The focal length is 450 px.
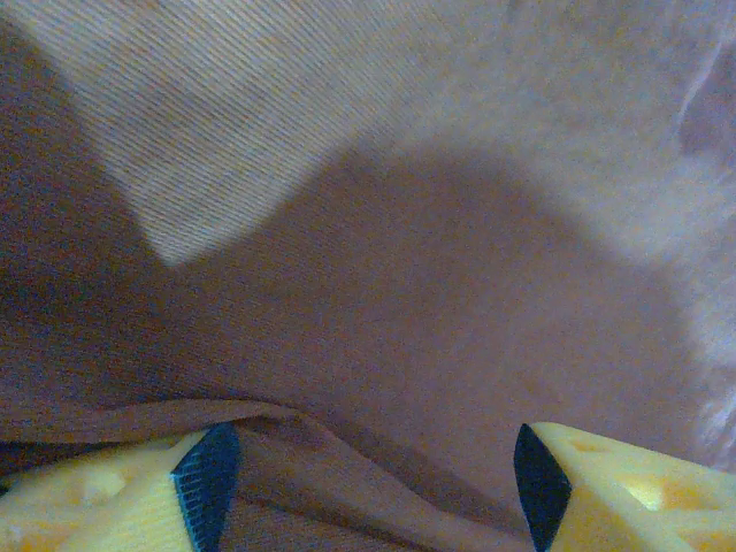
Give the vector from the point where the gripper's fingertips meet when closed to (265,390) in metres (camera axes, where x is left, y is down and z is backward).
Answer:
(0.023, -0.005, -0.002)

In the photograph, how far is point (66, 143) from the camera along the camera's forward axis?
0.072 m

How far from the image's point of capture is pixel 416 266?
111mm

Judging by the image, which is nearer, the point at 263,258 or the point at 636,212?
the point at 263,258

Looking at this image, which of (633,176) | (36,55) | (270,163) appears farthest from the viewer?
(633,176)

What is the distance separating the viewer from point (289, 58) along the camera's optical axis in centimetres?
8.7

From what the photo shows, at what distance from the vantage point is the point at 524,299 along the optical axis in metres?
0.132

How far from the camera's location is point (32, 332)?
0.074 metres

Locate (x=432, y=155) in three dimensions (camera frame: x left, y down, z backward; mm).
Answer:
(-15, -29, -107)

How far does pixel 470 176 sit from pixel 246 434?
8.0cm

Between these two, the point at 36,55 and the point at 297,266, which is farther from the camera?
the point at 297,266

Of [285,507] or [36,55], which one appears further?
[285,507]

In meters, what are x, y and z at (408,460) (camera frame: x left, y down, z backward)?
(-0.011, 0.049, -0.120)

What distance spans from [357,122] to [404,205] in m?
0.022

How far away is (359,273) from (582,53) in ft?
0.300

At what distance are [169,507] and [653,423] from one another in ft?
0.609

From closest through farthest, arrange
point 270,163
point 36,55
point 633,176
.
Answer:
point 36,55, point 270,163, point 633,176

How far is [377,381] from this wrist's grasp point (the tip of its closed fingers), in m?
0.016

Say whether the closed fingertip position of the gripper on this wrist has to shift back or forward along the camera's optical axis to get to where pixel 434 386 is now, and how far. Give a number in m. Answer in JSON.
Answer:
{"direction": "forward", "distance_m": 0.025}

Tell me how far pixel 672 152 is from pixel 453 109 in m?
0.097

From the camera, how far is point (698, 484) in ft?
0.219

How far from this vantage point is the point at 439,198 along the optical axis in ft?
0.363

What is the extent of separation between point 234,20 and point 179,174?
0.098ft

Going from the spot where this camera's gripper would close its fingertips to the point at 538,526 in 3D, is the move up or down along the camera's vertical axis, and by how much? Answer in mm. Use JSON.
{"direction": "down", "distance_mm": 20}

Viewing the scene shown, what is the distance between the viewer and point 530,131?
0.399 ft

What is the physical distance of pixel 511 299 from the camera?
0.424 feet

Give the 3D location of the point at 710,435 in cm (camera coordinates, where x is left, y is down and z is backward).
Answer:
(-15.2, 7.1, -19.9)
